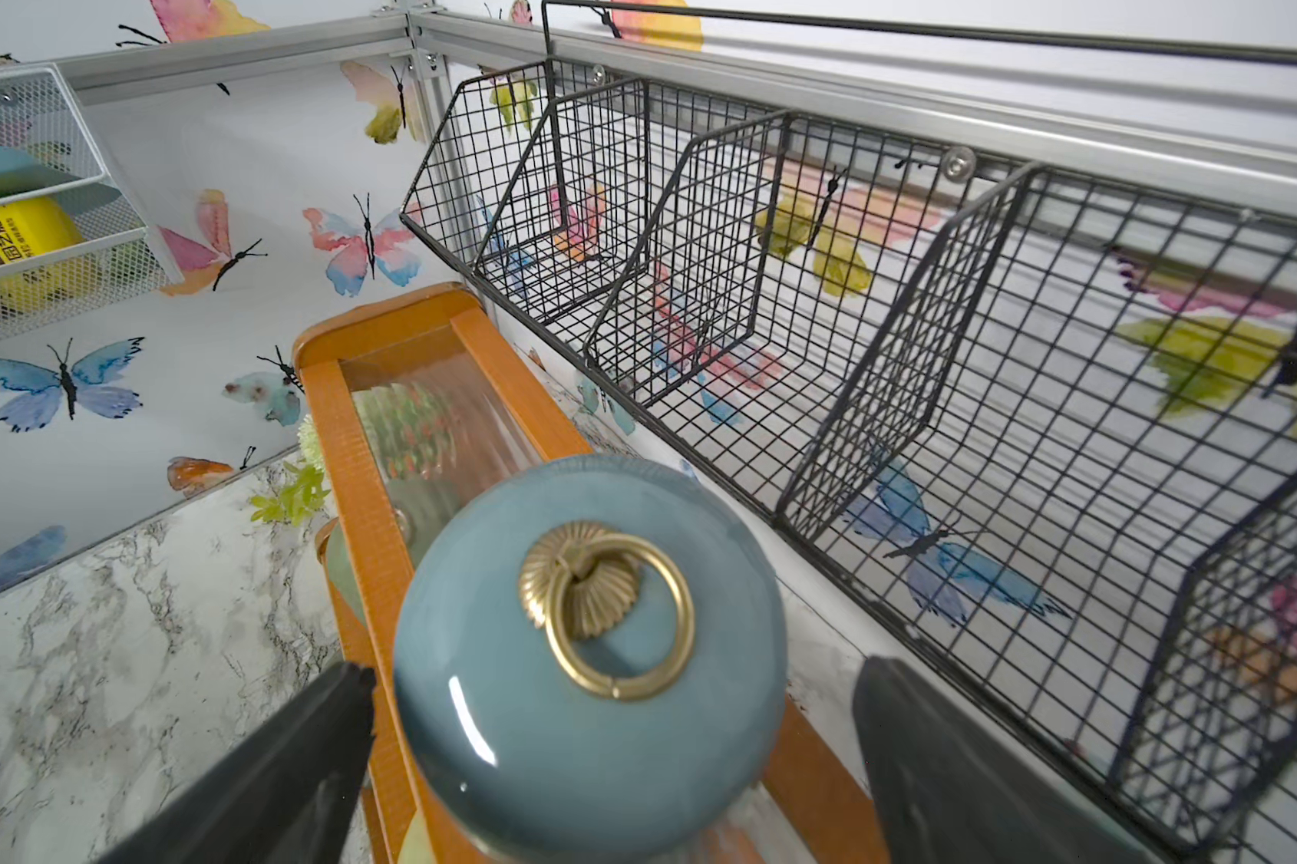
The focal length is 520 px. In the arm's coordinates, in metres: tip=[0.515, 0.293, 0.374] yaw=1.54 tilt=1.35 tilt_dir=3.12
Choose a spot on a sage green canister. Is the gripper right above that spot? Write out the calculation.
Sage green canister: at (590, 731)
Where the gripper would land: (628, 698)
Offset right in the image ≈ -0.007 m
Offset up in the image ≈ -0.009 m
Image right, in the arm's axes = (cos(yaw), sin(yaw)) = (cos(1.54), sin(1.54)) = (0.031, 1.000)
Image up, in the arm's axes = (-sin(yaw), cos(yaw)) = (-1.000, 0.031)
Move = offset right × image right + offset up × image up = -0.007 × (0.031, 1.000) + (-0.009) × (-1.000, 0.031) = (0.009, -0.007) m
New position = tip + move = (0.515, 0.293) + (0.009, -0.007) = (0.524, 0.286) m
Distance to move = √(0.009² + (-0.007)²) = 0.011 m
Lined up (within 0.02 m)? 0.011 < 0.02, so yes
